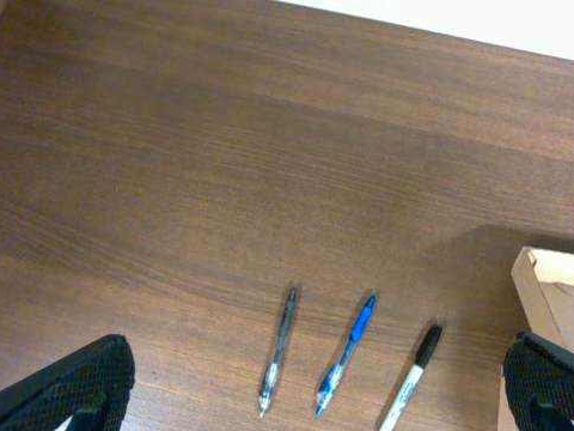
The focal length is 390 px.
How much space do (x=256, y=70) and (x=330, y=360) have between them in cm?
38.4

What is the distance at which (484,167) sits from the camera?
0.469m

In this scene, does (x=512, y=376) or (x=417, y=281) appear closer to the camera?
(x=512, y=376)

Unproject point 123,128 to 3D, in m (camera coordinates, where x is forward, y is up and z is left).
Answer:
(0.529, 0.113, 0.212)

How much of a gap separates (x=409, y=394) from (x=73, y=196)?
0.469m

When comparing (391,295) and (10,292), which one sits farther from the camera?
(10,292)

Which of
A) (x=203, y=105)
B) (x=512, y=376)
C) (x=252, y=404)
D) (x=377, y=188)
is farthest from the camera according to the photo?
(x=203, y=105)

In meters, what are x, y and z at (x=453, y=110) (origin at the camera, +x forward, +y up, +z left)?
(0.490, 0.138, -0.219)

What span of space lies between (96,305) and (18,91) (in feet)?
1.036

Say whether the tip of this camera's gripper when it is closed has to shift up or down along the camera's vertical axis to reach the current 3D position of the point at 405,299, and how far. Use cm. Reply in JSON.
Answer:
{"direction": "down", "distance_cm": 6.5}

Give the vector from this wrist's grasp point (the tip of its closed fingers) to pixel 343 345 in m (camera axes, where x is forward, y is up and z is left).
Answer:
(0.344, -0.114, -0.057)

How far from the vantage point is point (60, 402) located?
0.243 feet

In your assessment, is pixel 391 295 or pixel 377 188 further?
pixel 377 188

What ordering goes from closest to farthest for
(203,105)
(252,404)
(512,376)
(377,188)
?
(512,376) → (252,404) → (377,188) → (203,105)

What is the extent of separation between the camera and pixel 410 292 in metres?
0.444

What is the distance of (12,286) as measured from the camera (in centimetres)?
49.3

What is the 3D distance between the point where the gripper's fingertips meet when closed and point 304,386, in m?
0.374

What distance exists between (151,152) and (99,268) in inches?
6.14

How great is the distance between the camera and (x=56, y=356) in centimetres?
46.9

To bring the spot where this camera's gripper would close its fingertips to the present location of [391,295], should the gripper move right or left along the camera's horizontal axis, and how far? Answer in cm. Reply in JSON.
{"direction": "right", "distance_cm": 11.5}

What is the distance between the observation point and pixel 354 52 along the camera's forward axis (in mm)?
523

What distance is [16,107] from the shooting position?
1.808 ft

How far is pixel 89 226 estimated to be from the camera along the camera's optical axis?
502 millimetres

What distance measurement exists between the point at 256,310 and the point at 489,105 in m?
0.396

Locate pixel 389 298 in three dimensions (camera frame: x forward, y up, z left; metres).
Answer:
(0.445, -0.097, -0.120)

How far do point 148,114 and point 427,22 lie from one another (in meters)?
0.394

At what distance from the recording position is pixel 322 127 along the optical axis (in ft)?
1.648
